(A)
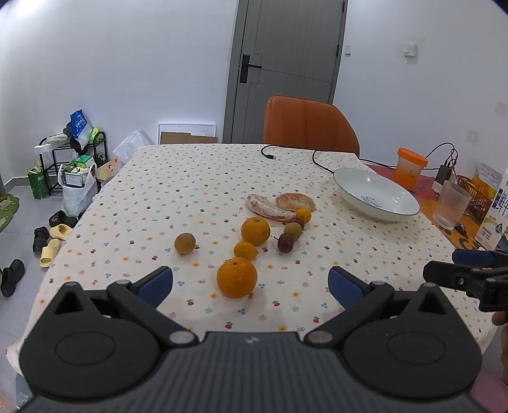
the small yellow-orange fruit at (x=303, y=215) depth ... 14.4 inches.
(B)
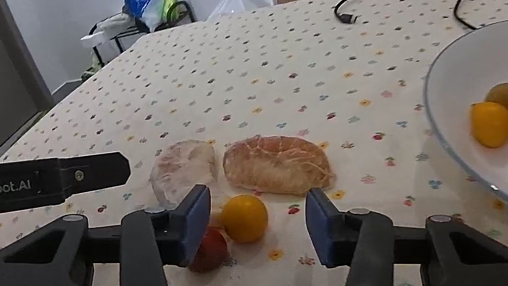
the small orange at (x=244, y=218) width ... 1.0 inches.
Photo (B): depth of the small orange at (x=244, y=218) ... 7.3 inches.
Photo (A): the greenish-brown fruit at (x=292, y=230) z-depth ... 12.6 inches.
